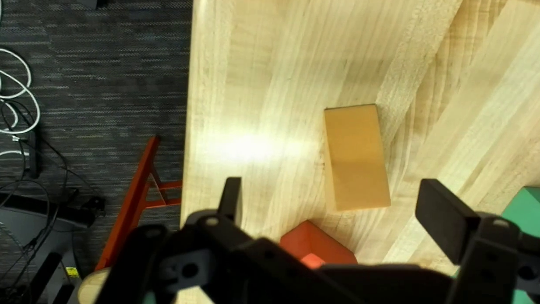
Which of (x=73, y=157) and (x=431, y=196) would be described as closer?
(x=431, y=196)

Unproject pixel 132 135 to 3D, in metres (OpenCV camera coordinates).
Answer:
(-0.570, -0.070, 1.337)

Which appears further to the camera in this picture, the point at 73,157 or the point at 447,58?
the point at 73,157

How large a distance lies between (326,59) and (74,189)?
1.596 m

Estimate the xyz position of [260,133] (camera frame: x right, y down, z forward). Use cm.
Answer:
(-0.7, -1.4, 24.6)

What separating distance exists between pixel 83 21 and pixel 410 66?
1.154m

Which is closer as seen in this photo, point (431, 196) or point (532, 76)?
point (431, 196)

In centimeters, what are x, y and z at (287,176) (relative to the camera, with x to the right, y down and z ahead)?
(1.4, 2.0, 27.0)

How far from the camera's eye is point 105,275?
84.8cm

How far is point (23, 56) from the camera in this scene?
111.2 centimetres

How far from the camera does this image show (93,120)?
128.3cm

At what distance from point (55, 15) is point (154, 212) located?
96.8cm

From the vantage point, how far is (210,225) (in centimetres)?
11.0

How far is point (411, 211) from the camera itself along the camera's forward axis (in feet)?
0.963

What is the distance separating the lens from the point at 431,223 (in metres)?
0.147

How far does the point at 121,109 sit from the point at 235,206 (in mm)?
1279

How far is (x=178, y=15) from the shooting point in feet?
3.506

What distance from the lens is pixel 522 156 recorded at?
0.257 m

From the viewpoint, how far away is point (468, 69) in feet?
0.710

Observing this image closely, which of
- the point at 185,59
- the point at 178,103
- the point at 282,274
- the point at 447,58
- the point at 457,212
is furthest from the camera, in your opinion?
the point at 178,103

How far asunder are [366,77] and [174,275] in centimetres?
17.6

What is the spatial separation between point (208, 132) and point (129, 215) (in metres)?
0.916

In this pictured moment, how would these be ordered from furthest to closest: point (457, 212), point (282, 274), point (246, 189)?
point (246, 189) > point (457, 212) > point (282, 274)
